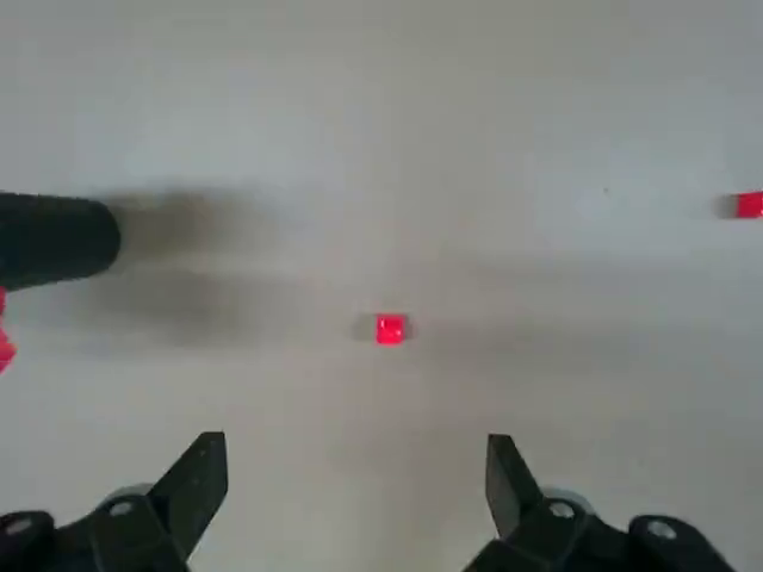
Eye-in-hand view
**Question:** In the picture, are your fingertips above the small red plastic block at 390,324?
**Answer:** no

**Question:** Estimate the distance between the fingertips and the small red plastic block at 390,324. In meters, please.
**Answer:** 0.401 m

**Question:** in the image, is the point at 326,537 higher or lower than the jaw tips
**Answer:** lower

